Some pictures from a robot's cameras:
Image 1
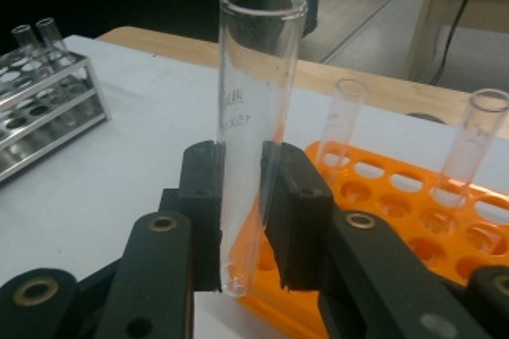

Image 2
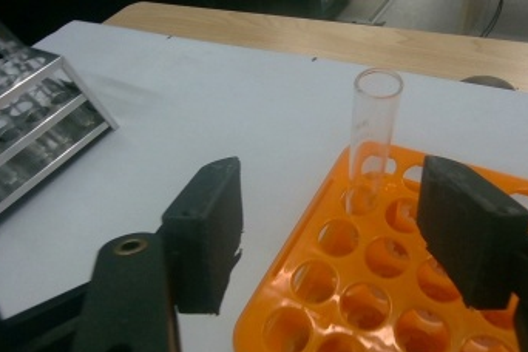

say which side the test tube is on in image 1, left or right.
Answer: right
